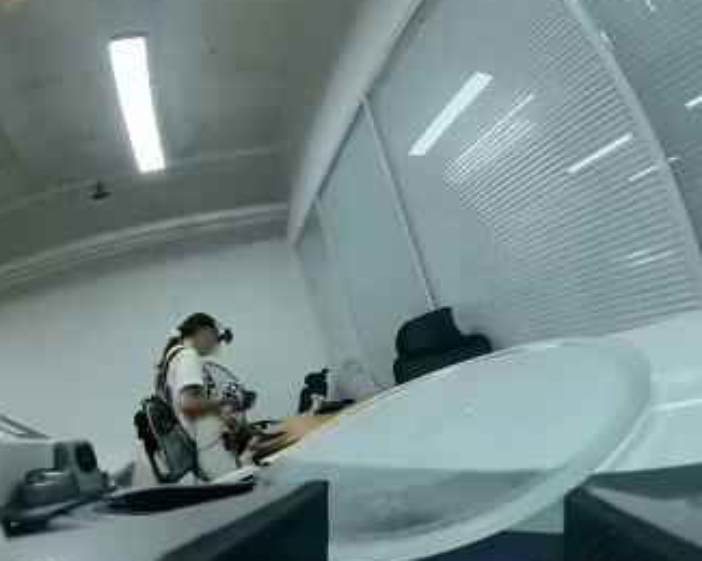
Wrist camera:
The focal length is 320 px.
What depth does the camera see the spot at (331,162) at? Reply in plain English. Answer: Roughly 219.8 cm.
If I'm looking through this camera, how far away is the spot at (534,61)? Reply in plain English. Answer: I'd estimate 76.9 cm.
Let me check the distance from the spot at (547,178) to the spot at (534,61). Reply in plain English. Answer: I'd say 35.3 cm.
